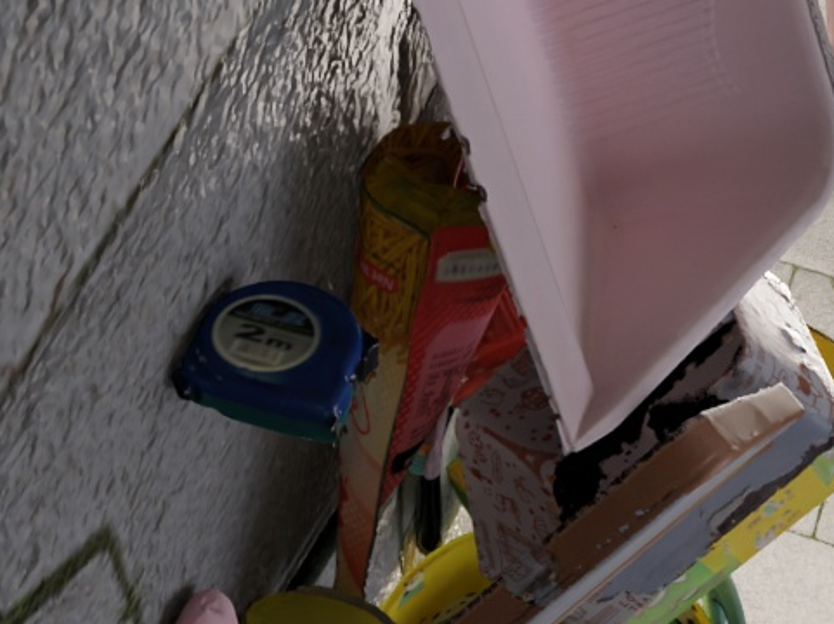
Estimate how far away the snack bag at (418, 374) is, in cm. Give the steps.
Endpoints: (403, 124), (364, 591)
Physical size ≈ 20.5 cm
Apparent size = sqrt((403 - 364)^2 + (591 - 124)^2) = 469 px
Focal length ≈ 1590 px
Distance from the camera = focal length * physical size / apparent size = 1590 * 20.5 / 469 = 69.5 cm
